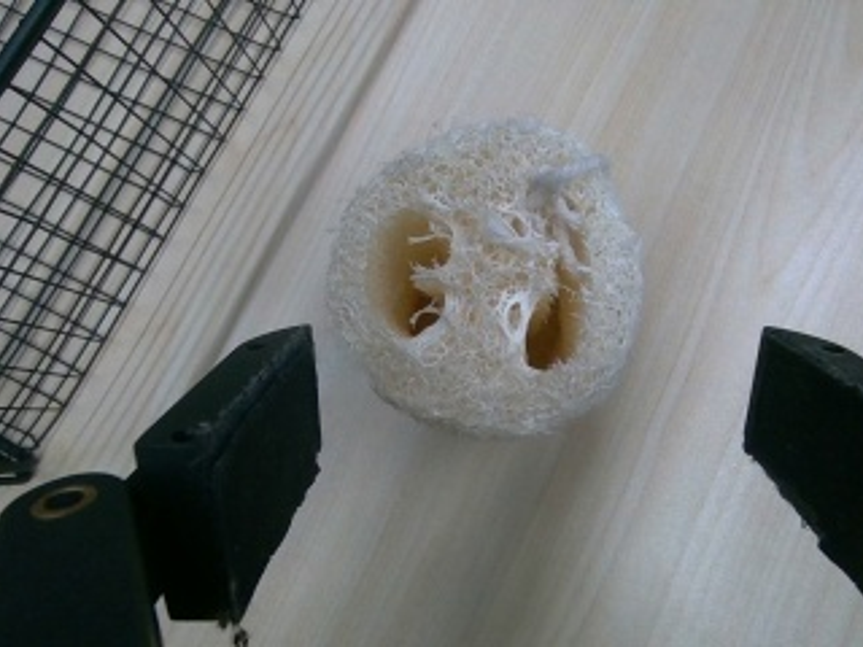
Prompt: Estimate the loofah's real width, not how big it looks in the image. Measure in cm.
Response: about 5.9 cm

Prompt: Looking at this photo, what's the depth of the loofah, in cm?
Response: about 11.1 cm

